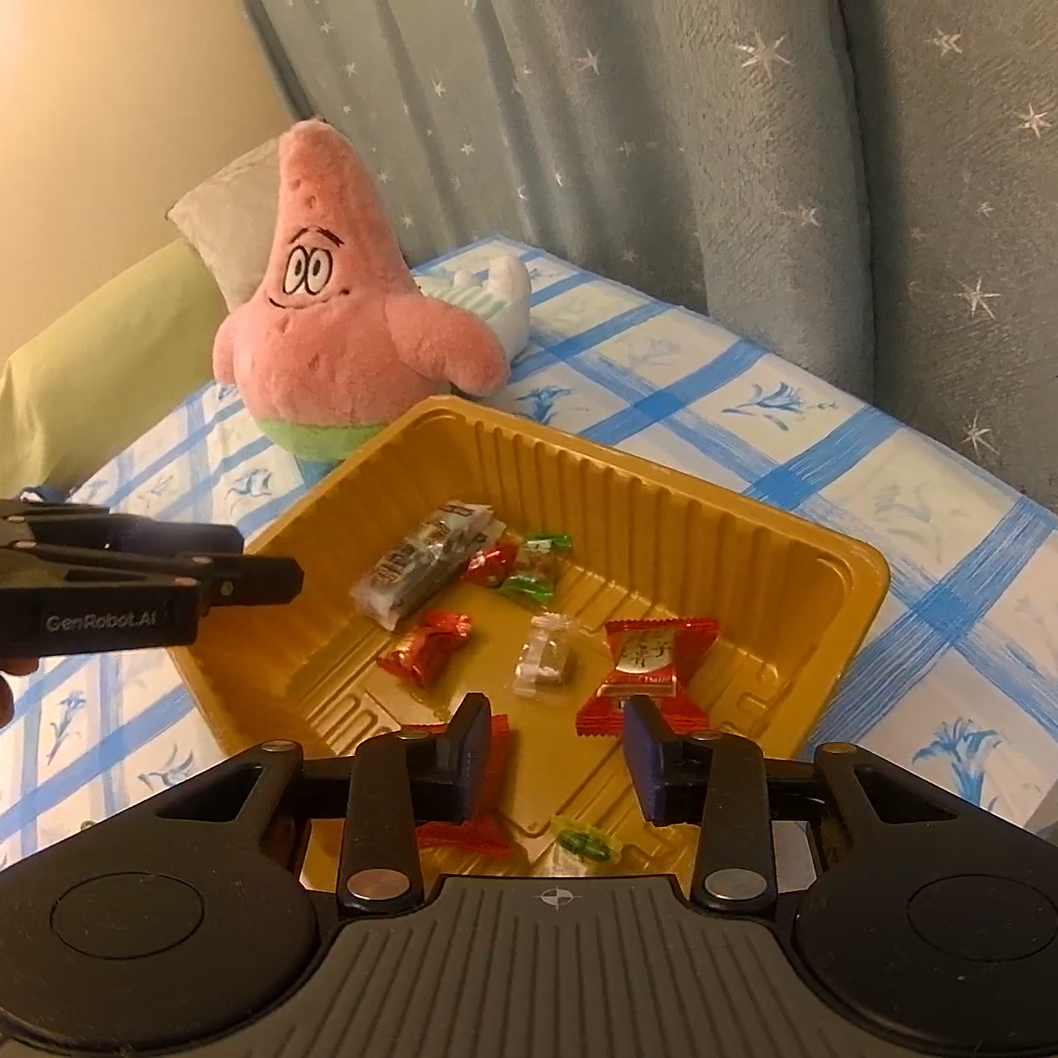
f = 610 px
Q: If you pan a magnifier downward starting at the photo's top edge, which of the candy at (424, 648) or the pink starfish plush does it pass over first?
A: the pink starfish plush
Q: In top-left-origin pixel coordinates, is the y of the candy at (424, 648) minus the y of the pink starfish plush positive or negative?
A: positive
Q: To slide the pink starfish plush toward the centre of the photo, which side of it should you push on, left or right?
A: left
